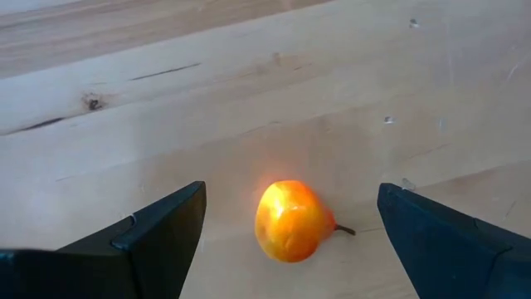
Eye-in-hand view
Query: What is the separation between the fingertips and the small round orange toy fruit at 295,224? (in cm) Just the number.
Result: 1.5
